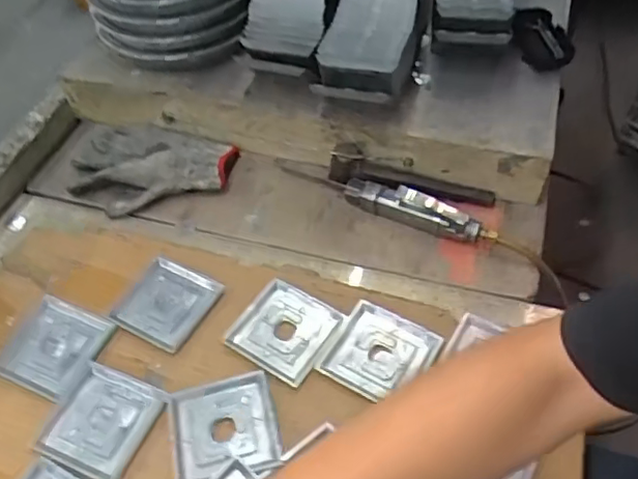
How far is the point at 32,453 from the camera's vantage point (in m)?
0.530

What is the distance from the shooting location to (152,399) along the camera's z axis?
554mm

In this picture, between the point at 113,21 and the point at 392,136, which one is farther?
the point at 113,21

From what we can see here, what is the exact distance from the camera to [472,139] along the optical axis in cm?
65.4

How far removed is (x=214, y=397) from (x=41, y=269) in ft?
0.860

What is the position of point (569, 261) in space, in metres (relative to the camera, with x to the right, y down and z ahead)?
(0.572, 0.051, 1.404)

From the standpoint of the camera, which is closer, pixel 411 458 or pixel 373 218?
pixel 411 458

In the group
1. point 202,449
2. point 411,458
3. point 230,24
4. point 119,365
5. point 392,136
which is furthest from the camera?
point 230,24

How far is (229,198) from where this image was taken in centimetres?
72.4

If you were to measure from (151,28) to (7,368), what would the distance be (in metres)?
0.430

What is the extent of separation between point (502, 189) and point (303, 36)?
0.276 meters

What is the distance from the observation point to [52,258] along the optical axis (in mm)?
675

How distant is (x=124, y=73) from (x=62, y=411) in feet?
1.389

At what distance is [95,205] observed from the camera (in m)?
0.734

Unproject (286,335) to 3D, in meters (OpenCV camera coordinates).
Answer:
(-0.031, 0.092, 0.589)

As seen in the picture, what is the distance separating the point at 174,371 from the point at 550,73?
524mm

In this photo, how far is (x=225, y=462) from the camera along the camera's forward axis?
1.675ft

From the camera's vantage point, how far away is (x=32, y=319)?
622 millimetres

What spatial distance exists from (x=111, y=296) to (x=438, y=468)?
1.381ft

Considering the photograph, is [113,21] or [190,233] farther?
[113,21]

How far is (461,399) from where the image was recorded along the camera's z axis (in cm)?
34.7

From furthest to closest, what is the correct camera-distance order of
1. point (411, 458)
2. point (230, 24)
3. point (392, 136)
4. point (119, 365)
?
point (230, 24) > point (392, 136) > point (119, 365) > point (411, 458)

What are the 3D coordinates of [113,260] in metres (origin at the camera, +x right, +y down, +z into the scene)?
(-0.224, 0.023, 0.668)
